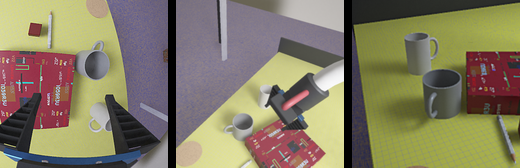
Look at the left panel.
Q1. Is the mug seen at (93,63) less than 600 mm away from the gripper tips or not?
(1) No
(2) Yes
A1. 2

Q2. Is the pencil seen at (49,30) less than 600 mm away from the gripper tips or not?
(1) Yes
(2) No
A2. 1

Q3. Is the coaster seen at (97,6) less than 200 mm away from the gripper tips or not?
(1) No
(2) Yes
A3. 1

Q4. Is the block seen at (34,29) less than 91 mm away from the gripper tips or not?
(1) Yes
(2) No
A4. 2

